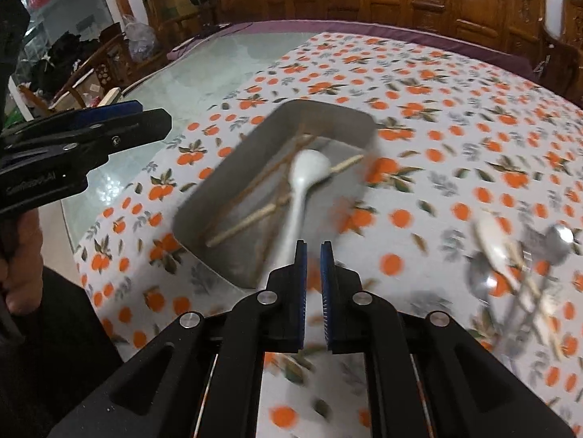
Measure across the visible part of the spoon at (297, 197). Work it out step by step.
Physical span ≈ 12.5 cm
Endpoints: (270, 263), (318, 151)
Apparent span = √((318 - 270)² + (263 - 151)²) = 122 px
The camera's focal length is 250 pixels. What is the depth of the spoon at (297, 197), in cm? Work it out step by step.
Depth = focal length × physical span / apparent span = 250 × 12.5 / 122 = 25.6 cm
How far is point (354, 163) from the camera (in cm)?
27.5
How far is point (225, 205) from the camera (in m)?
0.253
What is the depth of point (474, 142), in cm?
27.8
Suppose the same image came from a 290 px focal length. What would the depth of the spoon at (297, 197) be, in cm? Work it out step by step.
Depth = focal length × physical span / apparent span = 290 × 12.5 / 122 = 29.7 cm
